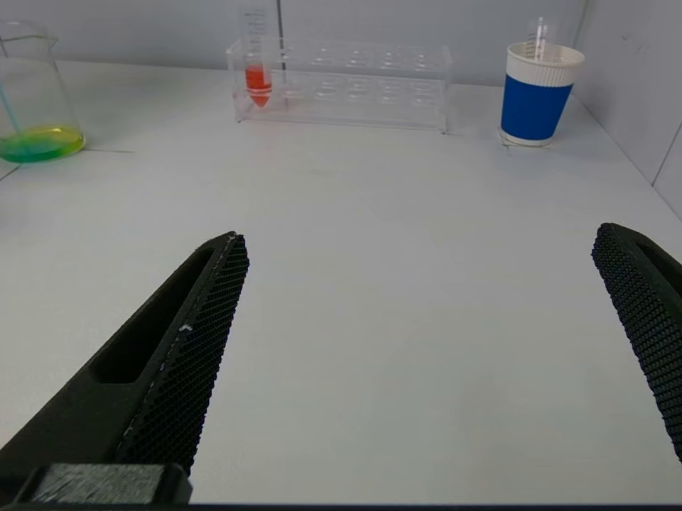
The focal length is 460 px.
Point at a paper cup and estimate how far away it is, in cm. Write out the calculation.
Position in the image: (538, 80)
Edge pixels: (537, 146), (545, 61)
Size in the image = √((545 − 537)² + (146 − 61)²) = 85 px
Actual size ≈ 8.9 cm
Distance = focal length × actual size / size in the image = 460 × 8.9 / 85 = 48.2 cm
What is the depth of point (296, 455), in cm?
21.9
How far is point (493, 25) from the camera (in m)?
0.623
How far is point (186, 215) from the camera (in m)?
0.369
